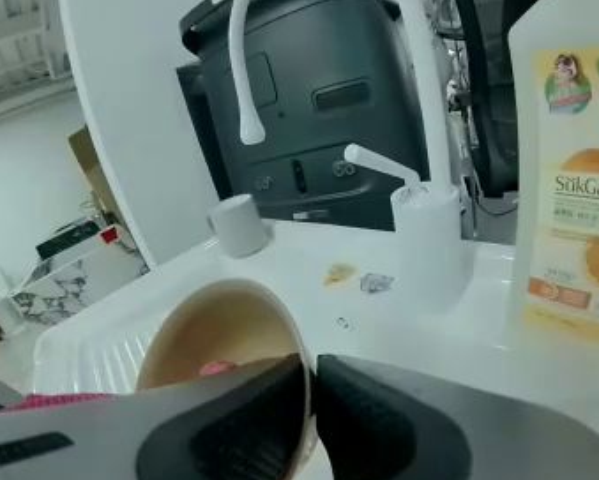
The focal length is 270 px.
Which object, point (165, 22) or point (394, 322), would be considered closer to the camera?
point (394, 322)

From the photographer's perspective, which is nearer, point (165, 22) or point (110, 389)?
point (110, 389)

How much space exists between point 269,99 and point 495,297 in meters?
0.612

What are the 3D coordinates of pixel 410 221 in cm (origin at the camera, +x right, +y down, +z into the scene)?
(9.1, -1.5, 20.8)

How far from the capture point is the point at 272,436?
0.283 ft

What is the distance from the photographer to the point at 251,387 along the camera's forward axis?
83 mm

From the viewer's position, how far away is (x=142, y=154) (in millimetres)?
615

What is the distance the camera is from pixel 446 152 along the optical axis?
0.176 m

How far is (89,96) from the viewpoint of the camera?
50.1 centimetres

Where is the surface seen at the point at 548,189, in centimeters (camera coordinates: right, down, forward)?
(14.5, -2.8, 11.9)

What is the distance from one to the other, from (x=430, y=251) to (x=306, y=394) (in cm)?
16.2

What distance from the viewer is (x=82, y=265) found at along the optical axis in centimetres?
79.9

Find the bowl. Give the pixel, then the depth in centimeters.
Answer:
(211, 341), 14.8 centimeters

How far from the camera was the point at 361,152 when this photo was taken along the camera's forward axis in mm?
157

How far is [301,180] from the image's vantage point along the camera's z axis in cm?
67.2

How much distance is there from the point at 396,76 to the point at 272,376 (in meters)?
0.635

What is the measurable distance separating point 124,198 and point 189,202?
176 millimetres

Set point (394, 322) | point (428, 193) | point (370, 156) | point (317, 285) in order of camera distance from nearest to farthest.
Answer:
1. point (370, 156)
2. point (428, 193)
3. point (394, 322)
4. point (317, 285)
